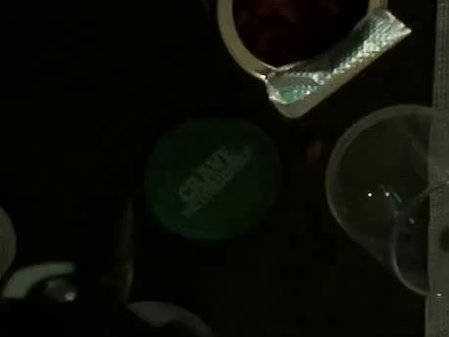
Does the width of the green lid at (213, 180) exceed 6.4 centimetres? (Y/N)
Y.
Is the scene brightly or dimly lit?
Very dimly lit
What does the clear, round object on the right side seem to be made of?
It seems to be made of transparent plastic.
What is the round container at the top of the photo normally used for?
Holding food or drink
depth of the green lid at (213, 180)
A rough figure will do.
I'd estimate 45 centimetres.
